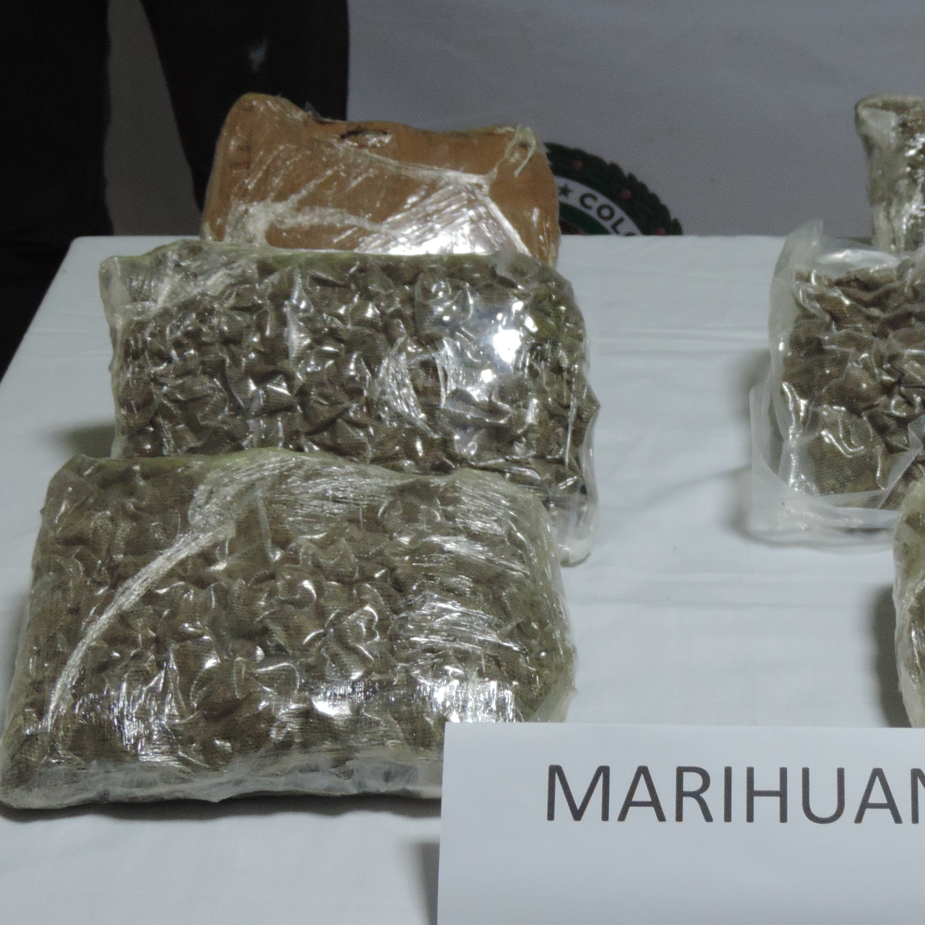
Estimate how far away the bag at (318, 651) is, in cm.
116.6
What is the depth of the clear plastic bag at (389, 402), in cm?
132.5
